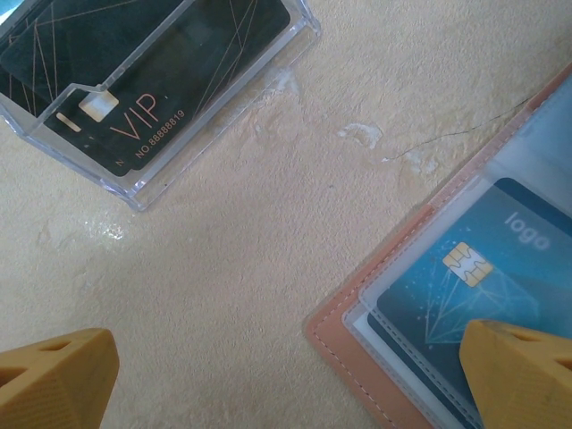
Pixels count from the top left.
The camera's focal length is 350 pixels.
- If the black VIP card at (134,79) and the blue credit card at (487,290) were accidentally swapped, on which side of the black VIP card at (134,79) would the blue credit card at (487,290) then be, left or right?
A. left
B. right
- A
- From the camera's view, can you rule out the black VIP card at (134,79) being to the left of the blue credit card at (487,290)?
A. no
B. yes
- A
